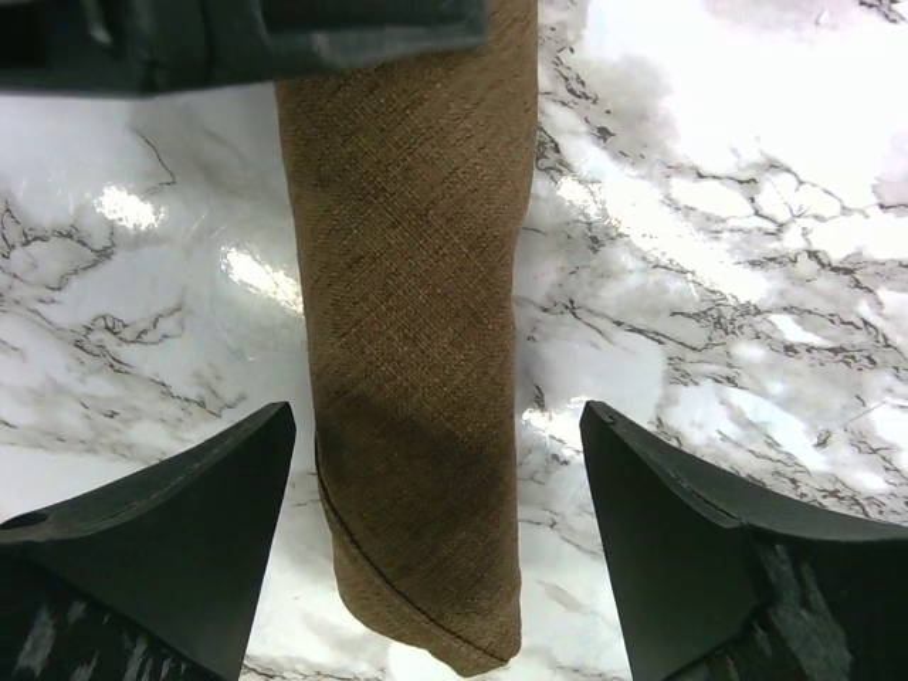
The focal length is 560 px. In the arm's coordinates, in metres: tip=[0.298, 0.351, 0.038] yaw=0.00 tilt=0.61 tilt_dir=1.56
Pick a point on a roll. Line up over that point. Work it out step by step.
Roll: at (412, 327)
Going straight down, the gripper lands at: (435, 417)
Offset right in the picture ~ -0.004 m
Offset up in the picture ~ 0.029 m
Picture right, in the arm's axes = (cos(yaw), sin(yaw)) = (cos(0.00), sin(0.00)) = (1.000, 0.000)
Picture up, in the arm's axes = (-sin(yaw), cos(yaw)) = (0.000, 1.000)
Move = offset right * picture right + offset up * picture up = -0.004 * (1.000, 0.000) + 0.029 * (0.000, 1.000) = (-0.004, 0.029) m
Target = tip + move = (0.298, 0.351) + (-0.004, 0.029) = (0.294, 0.380) m
Length of the move = sqrt((-0.004)**2 + 0.029**2) = 0.029 m
Lined up before moving (within 0.02 m)? 0.029 >= 0.02, so no
